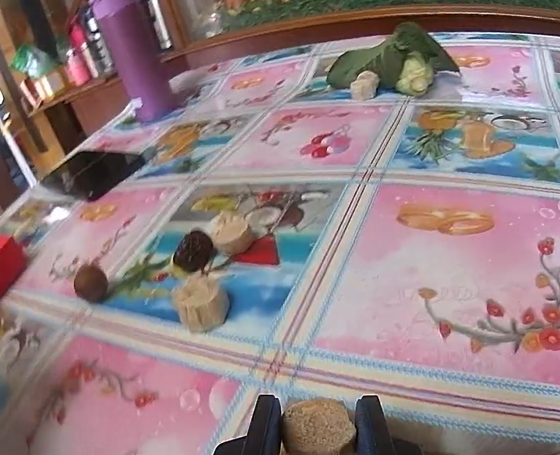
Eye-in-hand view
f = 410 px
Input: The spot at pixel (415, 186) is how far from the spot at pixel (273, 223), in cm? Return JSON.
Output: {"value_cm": 9.1}
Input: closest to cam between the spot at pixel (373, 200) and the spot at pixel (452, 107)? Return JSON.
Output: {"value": "spot at pixel (373, 200)"}
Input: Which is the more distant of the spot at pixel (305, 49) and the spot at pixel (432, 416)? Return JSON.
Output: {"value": "spot at pixel (305, 49)"}
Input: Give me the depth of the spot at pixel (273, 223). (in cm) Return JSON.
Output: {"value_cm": 25.2}
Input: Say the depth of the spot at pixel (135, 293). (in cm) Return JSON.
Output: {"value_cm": 23.6}
